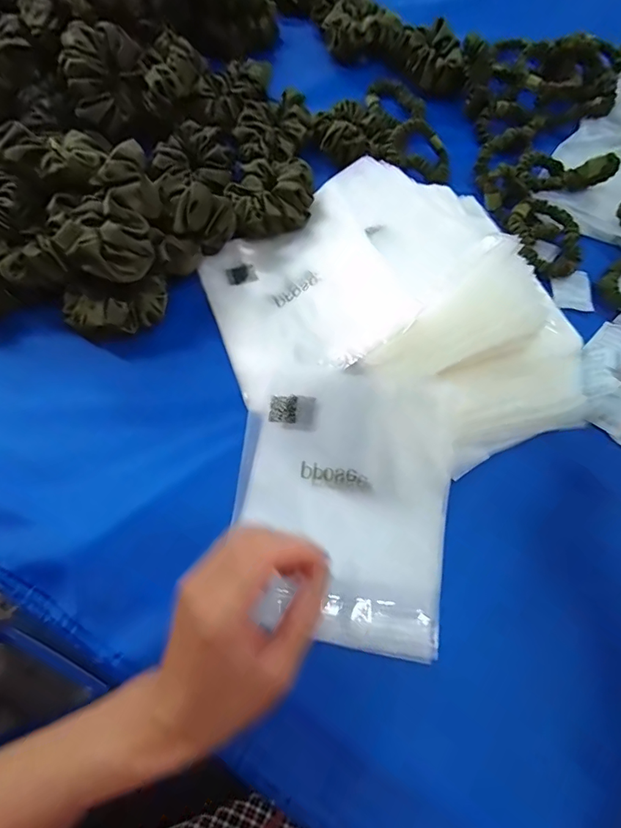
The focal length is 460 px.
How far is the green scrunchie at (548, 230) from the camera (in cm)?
41.4
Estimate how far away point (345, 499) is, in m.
0.318
